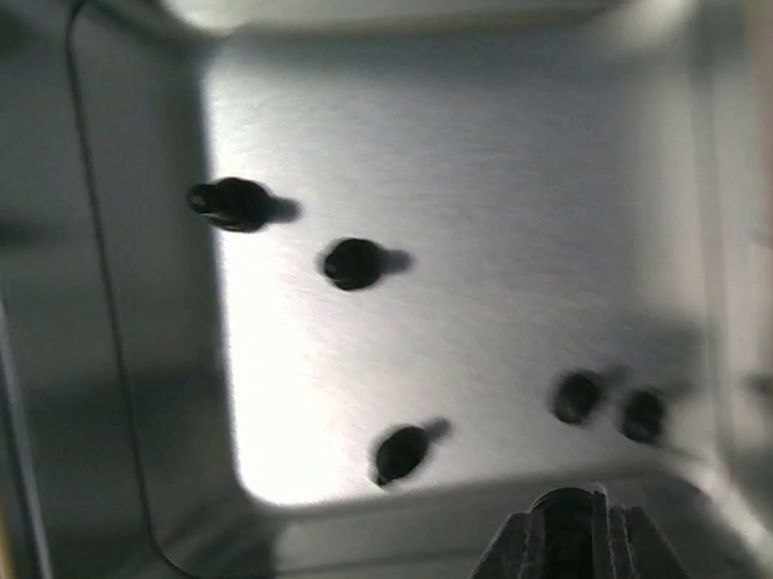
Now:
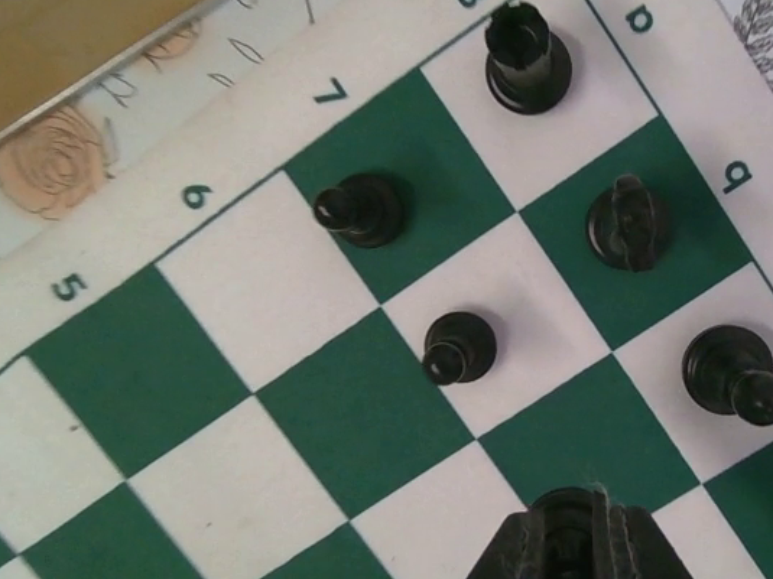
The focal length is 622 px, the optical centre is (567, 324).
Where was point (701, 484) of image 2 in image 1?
out of view
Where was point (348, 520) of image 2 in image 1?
out of view
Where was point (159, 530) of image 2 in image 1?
out of view
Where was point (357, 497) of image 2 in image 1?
out of view
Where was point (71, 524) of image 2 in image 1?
out of view
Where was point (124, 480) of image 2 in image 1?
out of view
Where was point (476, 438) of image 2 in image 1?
out of view
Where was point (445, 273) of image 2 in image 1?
out of view
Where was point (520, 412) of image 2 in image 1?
out of view
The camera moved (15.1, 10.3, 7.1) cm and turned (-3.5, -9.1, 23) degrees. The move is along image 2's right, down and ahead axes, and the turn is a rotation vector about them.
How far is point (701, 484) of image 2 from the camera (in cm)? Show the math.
Match in image 1: out of view, so can't triangulate
Depth by eye ≈ 14.2 cm
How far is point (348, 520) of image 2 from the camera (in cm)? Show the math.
Match in image 1: out of view, so can't triangulate
Depth by eye ≈ 14.6 cm
